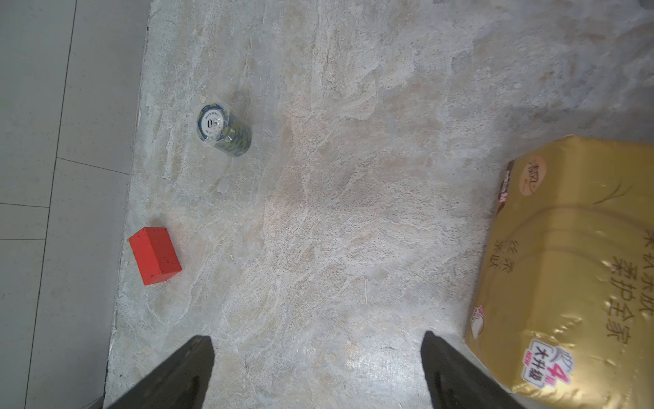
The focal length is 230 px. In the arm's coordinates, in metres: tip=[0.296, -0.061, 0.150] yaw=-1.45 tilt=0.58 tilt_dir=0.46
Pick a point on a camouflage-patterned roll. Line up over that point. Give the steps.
Camouflage-patterned roll: at (224, 129)
Going straight down, the gripper lands at: (348, 278)
Error right in the image ≈ -0.117 m
Error up in the image ≈ 0.139 m
Image right, in the arm's axes = (cos(yaw), sin(yaw)) = (cos(-1.45), sin(-1.45)) = (0.121, -0.993)
Image up, in the arm's axes = (-sin(yaw), cos(yaw)) = (0.993, 0.121)
Move = error right × image right + error up × image up = -0.117 × (0.121, -0.993) + 0.139 × (0.993, 0.121) = (0.124, 0.133) m
New position = tip + move = (0.296, -0.061) + (0.124, 0.133) = (0.420, 0.072) m
Length of the move = √(0.124² + 0.133²) = 0.182 m
Lined up to begin with (within 0.02 m)? 0.182 ≥ 0.02, so no
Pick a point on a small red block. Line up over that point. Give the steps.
Small red block: at (154, 255)
Going straight down, the gripper lands at: (348, 278)
Error right in the image ≈ -0.215 m
Error up in the image ≈ 0.019 m
Image right, in the arm's axes = (cos(yaw), sin(yaw)) = (cos(-1.45), sin(-1.45)) = (0.121, -0.993)
Image up, in the arm's axes = (-sin(yaw), cos(yaw)) = (0.993, 0.121)
Move = error right × image right + error up × image up = -0.215 × (0.121, -0.993) + 0.019 × (0.993, 0.121) = (-0.007, 0.216) m
New position = tip + move = (0.296, -0.061) + (-0.007, 0.216) = (0.289, 0.155) m
Length of the move = √((-0.007)² + 0.216²) = 0.216 m
Lined up to begin with (within 0.02 m)? 0.216 ≥ 0.02, so no
